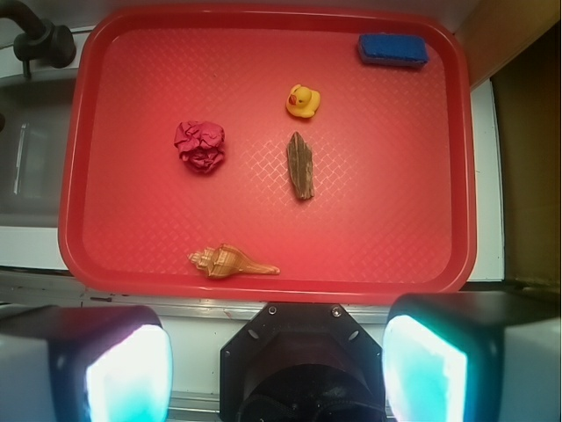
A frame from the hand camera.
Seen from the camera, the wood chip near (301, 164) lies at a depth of 285 mm.
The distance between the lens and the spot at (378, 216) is 291 mm.
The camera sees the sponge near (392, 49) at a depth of 296 mm.
